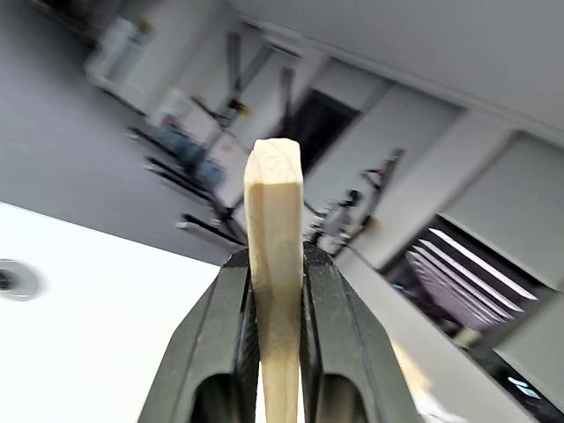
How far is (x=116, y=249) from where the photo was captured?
0.441 metres

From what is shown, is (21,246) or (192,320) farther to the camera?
(21,246)

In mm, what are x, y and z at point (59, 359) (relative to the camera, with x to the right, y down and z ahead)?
(-216, 125, 258)

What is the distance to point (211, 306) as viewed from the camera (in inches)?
2.66

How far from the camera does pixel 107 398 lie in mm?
262

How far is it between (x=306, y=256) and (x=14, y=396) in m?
0.286

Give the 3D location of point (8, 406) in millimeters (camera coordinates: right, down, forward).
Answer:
(-214, 138, 200)

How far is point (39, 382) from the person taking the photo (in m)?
0.230

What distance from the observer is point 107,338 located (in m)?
0.311

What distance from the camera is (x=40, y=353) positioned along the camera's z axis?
24.9 centimetres

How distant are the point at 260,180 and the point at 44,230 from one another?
44.0 cm

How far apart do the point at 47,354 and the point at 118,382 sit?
7.3 centimetres

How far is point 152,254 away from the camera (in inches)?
19.76

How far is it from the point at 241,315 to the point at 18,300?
13.19 inches

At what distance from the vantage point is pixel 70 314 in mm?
301

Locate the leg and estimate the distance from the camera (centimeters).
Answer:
(274, 193), 6.3 centimeters
